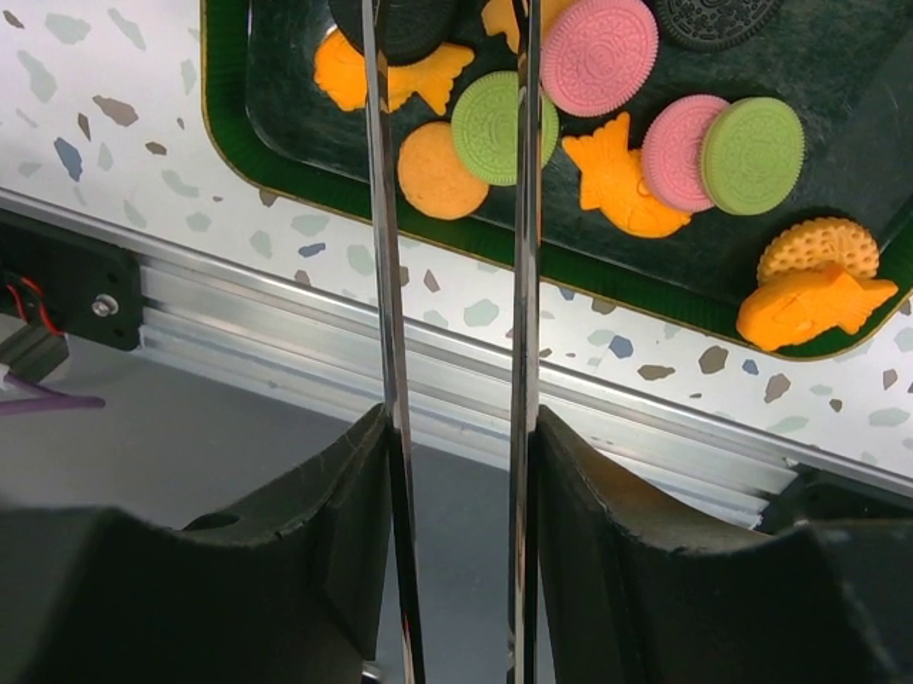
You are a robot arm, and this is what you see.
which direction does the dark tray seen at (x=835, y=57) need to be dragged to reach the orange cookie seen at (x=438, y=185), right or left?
Left

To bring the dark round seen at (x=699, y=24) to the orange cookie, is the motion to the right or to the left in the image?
Left

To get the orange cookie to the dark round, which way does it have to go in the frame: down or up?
Up

